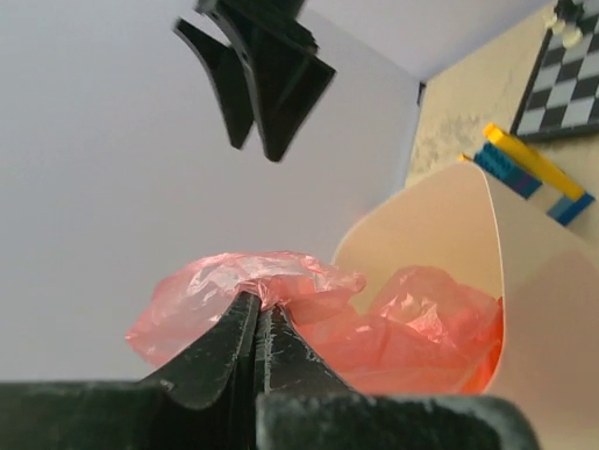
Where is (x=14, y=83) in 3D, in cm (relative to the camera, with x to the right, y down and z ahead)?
(-43.8, -21.8, 67.7)

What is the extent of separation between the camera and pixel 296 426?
32mm

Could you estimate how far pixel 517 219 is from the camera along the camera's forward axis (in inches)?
12.27

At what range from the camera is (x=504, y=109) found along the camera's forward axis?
75.7 cm

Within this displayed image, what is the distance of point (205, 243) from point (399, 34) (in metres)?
0.598

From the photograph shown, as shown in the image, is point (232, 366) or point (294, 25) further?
point (294, 25)

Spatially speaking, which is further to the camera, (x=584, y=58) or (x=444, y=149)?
(x=444, y=149)

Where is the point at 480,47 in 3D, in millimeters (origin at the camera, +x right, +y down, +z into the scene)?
(365, -359, 918)

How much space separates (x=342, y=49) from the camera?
0.970 m

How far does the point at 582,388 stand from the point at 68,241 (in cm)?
65.3

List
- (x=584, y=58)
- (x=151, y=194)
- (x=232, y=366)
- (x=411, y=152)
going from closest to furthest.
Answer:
(x=232, y=366), (x=584, y=58), (x=151, y=194), (x=411, y=152)

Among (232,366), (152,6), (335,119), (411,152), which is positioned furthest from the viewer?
(411,152)

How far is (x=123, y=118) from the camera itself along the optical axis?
742mm

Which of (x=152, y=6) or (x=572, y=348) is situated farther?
(x=152, y=6)

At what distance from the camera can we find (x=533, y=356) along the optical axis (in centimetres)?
27.4

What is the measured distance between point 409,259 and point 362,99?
1.897ft

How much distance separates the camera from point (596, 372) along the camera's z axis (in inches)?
12.27

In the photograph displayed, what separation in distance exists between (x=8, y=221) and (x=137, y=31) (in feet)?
1.272

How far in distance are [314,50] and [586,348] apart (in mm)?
279

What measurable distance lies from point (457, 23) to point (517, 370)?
0.803m

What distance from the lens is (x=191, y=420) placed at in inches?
1.69

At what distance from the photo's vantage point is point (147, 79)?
77.2 cm

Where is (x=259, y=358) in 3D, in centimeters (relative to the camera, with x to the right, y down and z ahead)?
(-0.8, 2.6, 8.9)
